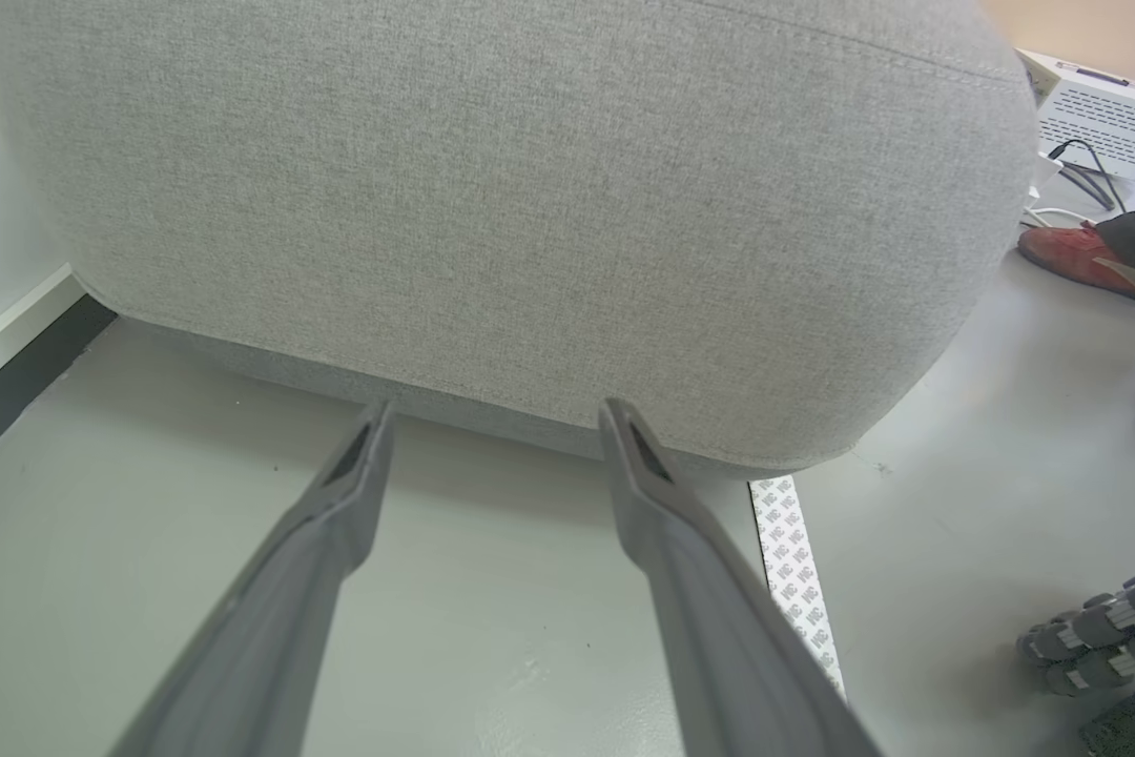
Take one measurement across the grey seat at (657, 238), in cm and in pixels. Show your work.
Real size ≈ 49.2 cm
Endpoints: (60, 238), (1011, 238)
Size in the image = 1011 - 60 = 951 px
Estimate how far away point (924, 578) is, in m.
0.379
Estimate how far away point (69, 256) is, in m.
0.302
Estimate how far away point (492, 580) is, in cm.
34.5
